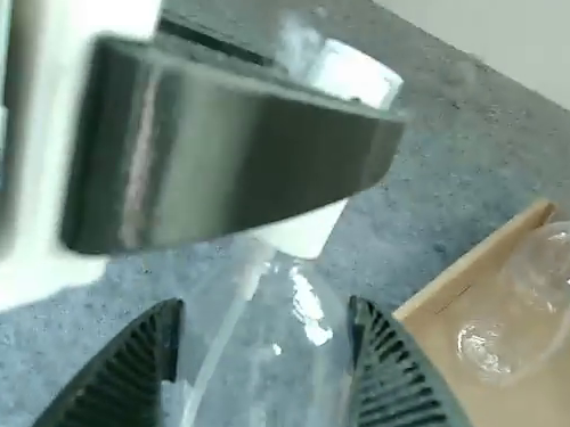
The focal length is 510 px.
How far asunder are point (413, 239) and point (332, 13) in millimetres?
293

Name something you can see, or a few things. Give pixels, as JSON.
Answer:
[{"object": "held bottle", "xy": [282, 382]}]

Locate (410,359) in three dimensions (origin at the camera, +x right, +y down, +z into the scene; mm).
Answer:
(24, 28, 99)

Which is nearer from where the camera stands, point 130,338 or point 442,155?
point 130,338

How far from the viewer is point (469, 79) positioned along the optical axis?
1.517 ft

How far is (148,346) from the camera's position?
0.331 feet

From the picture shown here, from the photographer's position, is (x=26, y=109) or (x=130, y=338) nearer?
(x=26, y=109)

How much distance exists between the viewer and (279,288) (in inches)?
4.57

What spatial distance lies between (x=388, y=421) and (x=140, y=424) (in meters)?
0.04

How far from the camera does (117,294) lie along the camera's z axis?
0.903ft

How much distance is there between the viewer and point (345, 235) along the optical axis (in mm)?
322

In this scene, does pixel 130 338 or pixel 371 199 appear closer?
pixel 130 338

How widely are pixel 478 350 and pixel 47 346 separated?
220 mm

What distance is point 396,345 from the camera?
0.10m

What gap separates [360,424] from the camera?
8.8 cm

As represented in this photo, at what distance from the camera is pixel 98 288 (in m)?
0.28

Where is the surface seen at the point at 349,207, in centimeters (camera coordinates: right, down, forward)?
(4.2, -0.4, 33.7)

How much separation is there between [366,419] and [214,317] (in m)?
0.04
